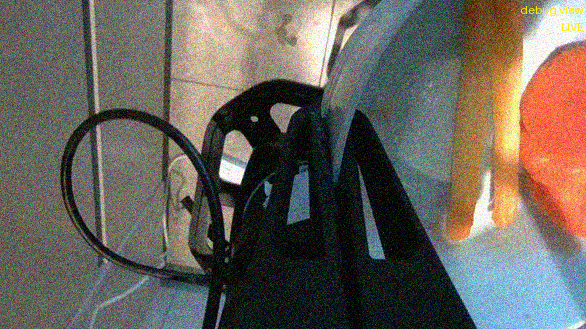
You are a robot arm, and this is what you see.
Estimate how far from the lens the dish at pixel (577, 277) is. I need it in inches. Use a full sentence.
Seen from the camera, the dish at pixel (577, 277) lies at a depth of 8.0 in.
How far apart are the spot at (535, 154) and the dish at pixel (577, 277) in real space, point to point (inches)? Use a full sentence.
Going straight from the spot at (535, 154) to the dish at pixel (577, 277) covers 2.2 in.
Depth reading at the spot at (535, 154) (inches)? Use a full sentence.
Along the camera's viewing axis, the spot at (535, 154) is 8.0 in out.
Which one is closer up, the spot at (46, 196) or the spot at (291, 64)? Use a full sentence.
When the spot at (46, 196) and the spot at (291, 64) are compared by distance to the camera, the closer is the spot at (46, 196).
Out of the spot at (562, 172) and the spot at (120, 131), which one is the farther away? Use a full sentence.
Given the spot at (562, 172) and the spot at (120, 131), the farther one from the lens is the spot at (120, 131).
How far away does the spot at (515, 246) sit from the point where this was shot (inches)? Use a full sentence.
In this image, the depth of the spot at (515, 246) is roughly 8.5 in.
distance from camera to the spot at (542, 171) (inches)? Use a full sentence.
The distance between the lens and the spot at (542, 171) is 8.1 in.
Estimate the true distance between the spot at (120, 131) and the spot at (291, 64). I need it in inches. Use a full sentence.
A string stretched from the spot at (120, 131) to the spot at (291, 64) would measure 17.0 in.
